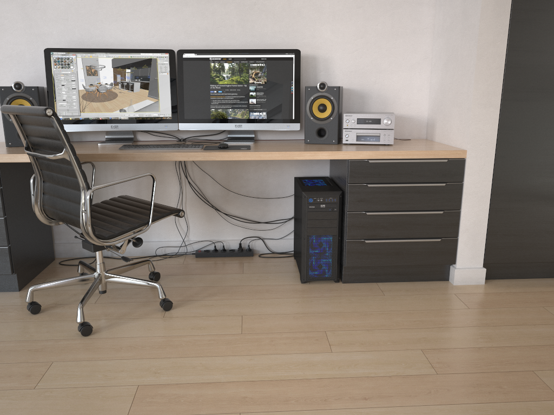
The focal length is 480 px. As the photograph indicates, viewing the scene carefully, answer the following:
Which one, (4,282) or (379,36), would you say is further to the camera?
(379,36)

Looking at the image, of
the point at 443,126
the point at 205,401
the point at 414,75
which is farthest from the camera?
the point at 414,75

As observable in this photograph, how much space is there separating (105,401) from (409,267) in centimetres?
172

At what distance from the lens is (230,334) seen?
2136 mm

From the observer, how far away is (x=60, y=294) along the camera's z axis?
2.55 m

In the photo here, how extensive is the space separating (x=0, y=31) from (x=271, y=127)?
1661 millimetres

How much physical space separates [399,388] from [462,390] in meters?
0.22

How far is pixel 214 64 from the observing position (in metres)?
2.78

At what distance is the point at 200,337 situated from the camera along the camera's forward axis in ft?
6.89

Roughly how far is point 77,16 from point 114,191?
105cm

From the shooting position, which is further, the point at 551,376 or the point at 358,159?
the point at 358,159

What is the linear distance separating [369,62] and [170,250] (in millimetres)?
1740

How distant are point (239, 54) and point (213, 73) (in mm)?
185

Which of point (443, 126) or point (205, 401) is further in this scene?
point (443, 126)

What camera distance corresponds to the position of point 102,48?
2.71 metres

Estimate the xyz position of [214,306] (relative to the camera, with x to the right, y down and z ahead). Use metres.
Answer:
(-0.31, 0.50, 2.41)

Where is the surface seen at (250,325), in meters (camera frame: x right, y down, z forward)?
(-0.12, 0.54, 2.22)

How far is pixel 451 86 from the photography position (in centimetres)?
268

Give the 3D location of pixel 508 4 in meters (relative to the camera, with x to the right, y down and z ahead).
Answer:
(1.13, -0.99, 2.34)

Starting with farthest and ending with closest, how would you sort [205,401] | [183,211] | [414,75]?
[414,75] > [183,211] > [205,401]

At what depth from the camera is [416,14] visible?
9.50 feet

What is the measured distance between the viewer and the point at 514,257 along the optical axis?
105 inches

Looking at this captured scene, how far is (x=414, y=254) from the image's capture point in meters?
2.63
